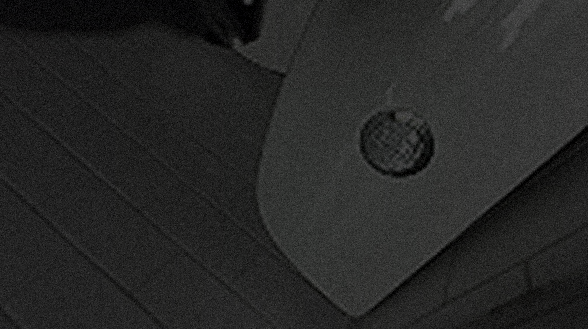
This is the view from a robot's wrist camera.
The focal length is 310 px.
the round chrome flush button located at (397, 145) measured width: 0.053m.
